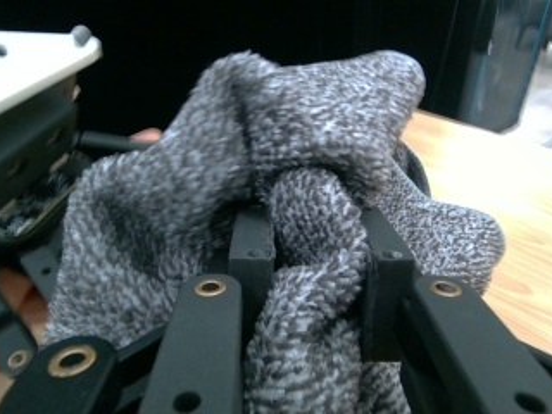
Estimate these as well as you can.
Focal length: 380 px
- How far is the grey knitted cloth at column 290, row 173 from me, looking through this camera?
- 8.6 centimetres
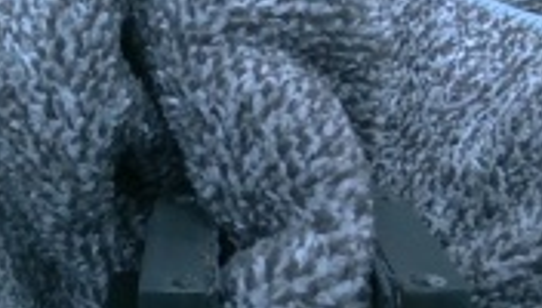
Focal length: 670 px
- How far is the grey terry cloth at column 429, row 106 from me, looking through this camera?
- 10.8 centimetres
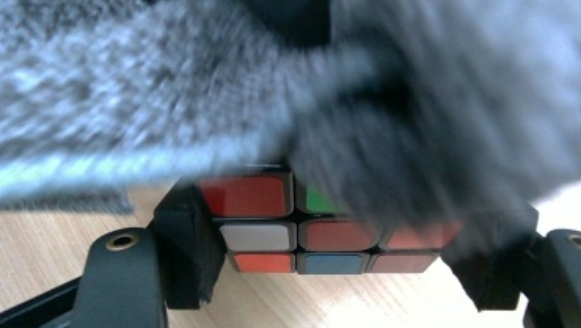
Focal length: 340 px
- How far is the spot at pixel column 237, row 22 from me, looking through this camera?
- 6.5 centimetres
